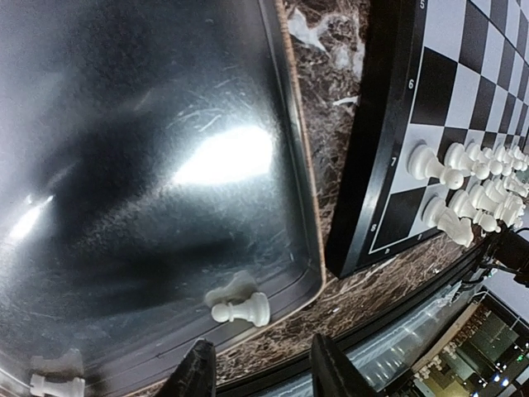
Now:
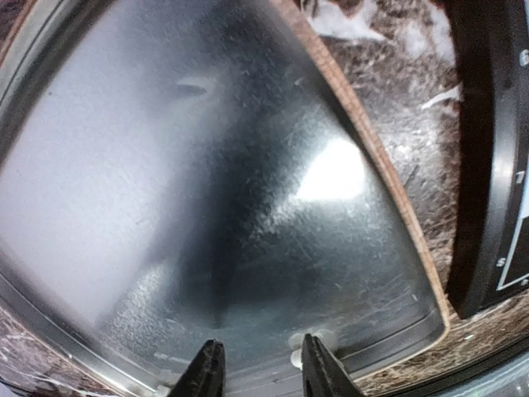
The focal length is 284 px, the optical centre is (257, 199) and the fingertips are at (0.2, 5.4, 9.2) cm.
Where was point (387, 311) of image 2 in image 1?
[269, 268]
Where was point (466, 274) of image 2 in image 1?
[345, 238]
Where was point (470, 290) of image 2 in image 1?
[349, 250]
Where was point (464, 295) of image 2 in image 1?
[345, 254]
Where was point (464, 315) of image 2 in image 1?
[342, 273]
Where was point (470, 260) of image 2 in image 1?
[349, 227]
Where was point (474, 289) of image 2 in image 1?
[352, 249]
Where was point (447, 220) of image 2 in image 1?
[333, 194]
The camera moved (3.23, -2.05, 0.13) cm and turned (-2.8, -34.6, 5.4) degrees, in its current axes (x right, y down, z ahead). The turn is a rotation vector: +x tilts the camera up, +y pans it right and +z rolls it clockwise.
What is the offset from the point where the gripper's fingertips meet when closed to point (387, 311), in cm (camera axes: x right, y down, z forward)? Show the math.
In image 1: (269, 268)
Lens distortion: too large to triangulate
Depth ~ 9.8 cm
Right of the camera ~ 5.1 cm
Down from the camera ~ 4.4 cm
From the fingertips = (right, down, depth) - fingertips = (5.1, 4.4, 9.8) - (0.2, 5.4, 9.2) = (4.9, -1.0, 0.6) cm
Between the fingers? maybe
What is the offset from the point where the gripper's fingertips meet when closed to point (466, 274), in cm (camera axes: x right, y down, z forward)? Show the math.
In image 1: (345, 238)
Lens distortion: too large to triangulate
Depth ~ 7.7 cm
Right of the camera ~ 7.2 cm
Down from the camera ~ 2.6 cm
From the fingertips = (right, down, depth) - fingertips = (7.2, 2.6, 7.7) - (0.2, 5.4, 9.2) = (7.0, -2.8, -1.5) cm
Between the fingers? no
